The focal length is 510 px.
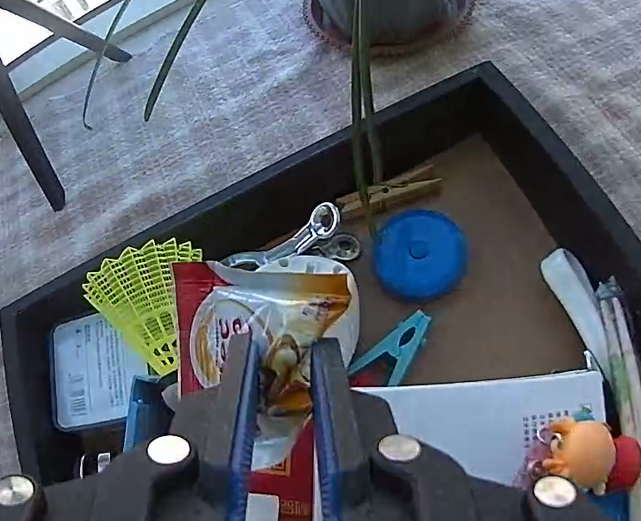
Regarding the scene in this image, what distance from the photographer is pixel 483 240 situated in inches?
10.32

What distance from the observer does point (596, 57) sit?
29.6 centimetres

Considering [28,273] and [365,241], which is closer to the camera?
[365,241]

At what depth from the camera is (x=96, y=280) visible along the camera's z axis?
225 mm

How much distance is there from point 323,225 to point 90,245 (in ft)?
0.562

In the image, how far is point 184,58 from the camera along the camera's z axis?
379 mm

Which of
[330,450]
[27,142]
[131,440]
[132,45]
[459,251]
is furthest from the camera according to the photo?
[132,45]

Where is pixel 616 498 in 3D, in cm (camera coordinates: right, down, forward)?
(11.5, 9.4, 15.9)

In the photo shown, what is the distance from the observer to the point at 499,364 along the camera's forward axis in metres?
0.234

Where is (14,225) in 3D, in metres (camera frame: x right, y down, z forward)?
(-0.238, -0.023, 0.348)

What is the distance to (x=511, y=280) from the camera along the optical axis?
250 millimetres

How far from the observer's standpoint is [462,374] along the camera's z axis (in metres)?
0.237

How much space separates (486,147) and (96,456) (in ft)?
0.910

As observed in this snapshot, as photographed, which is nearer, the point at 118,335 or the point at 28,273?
the point at 118,335

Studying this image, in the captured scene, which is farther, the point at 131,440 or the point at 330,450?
the point at 131,440

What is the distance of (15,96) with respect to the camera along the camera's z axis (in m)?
0.292

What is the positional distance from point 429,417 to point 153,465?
125 mm

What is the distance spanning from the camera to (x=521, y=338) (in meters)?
0.236

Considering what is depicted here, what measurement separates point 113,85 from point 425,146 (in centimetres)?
27.1

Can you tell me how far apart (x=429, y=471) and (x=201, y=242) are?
8.40 inches

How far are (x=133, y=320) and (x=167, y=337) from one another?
0.022 metres

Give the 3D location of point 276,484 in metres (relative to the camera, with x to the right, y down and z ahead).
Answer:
(-0.016, 0.092, 0.194)

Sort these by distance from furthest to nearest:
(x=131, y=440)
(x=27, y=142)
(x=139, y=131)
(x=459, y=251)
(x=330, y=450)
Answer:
(x=139, y=131)
(x=27, y=142)
(x=459, y=251)
(x=131, y=440)
(x=330, y=450)
